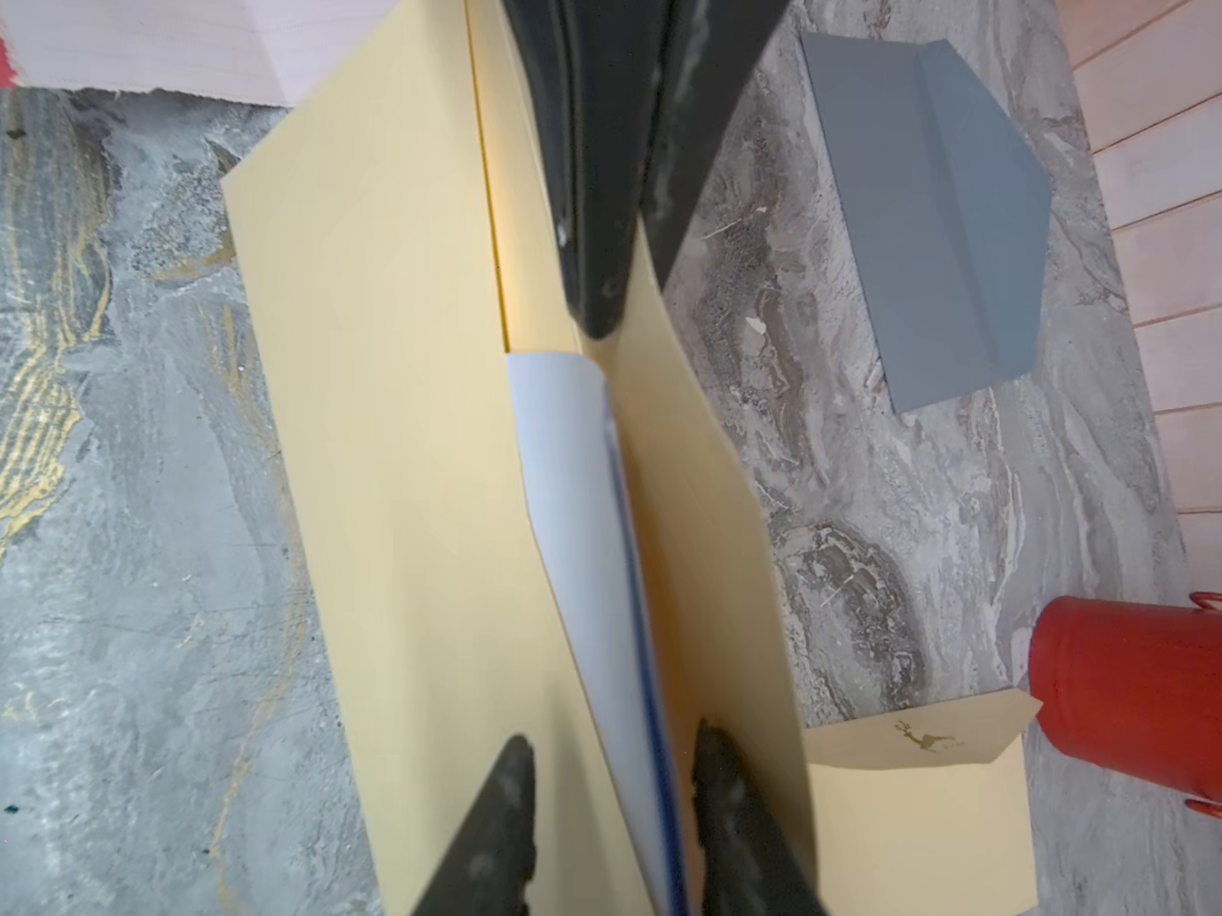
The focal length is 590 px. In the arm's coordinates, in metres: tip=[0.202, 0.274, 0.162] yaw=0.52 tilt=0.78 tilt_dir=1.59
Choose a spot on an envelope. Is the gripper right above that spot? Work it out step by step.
Envelope: pixel (377, 365)
Spot straight below the gripper: (459, 644)
Error right in the image ≈ -0.040 m
Error up in the image ≈ 0.076 m
Image right, in the arm's axes = (cos(yaw), sin(yaw)) = (cos(0.52), sin(0.52)) = (0.868, 0.497)
Image up, in the arm's axes = (-sin(yaw), cos(yaw)) = (-0.497, 0.868)
Move = error right × image right + error up × image up = -0.040 × (0.868, 0.497) + 0.076 × (-0.497, 0.868) = (-0.072, 0.046) m
Target = tip + move = (0.202, 0.274) + (-0.072, 0.046) = (0.130, 0.320) m
Distance to move = √((-0.072)² + 0.046²) = 0.085 m
Lined up (within 0.02 m)? 0.085 ≥ 0.02, so no
